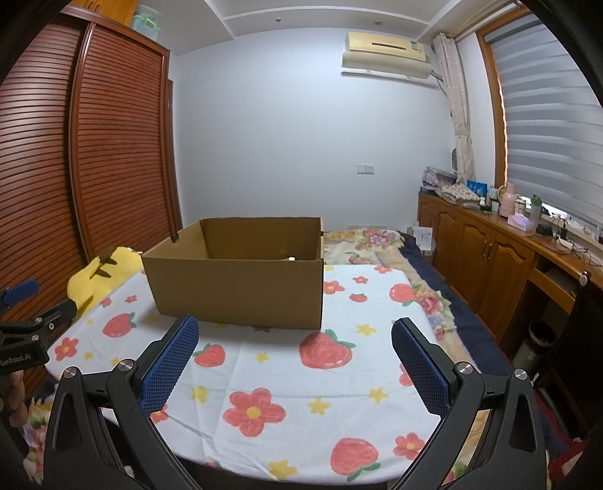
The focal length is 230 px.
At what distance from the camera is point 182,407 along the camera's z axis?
20.8 centimetres

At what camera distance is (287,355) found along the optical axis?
30.5 cm

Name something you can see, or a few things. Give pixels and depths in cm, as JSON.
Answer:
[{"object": "bed", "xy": [377, 241], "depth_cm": 142.8}]

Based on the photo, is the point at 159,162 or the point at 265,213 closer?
the point at 159,162

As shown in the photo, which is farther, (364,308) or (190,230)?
(190,230)

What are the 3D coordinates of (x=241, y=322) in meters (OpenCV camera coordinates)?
(-0.090, 0.121, 0.363)

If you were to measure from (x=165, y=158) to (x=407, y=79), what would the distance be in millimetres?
2332

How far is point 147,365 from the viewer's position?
63mm

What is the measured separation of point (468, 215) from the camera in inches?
50.62

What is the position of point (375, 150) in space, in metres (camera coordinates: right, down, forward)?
(0.780, -0.963, 2.022)

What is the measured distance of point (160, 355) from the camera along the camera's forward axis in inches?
2.77

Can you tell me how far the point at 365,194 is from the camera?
219.8 cm

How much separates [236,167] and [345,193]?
1.12m

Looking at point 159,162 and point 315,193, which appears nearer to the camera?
point 159,162

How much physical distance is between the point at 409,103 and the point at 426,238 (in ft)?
4.48

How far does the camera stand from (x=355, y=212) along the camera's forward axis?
7.467ft

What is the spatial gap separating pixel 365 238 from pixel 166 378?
4.860 ft

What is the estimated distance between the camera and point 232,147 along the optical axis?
209.8cm
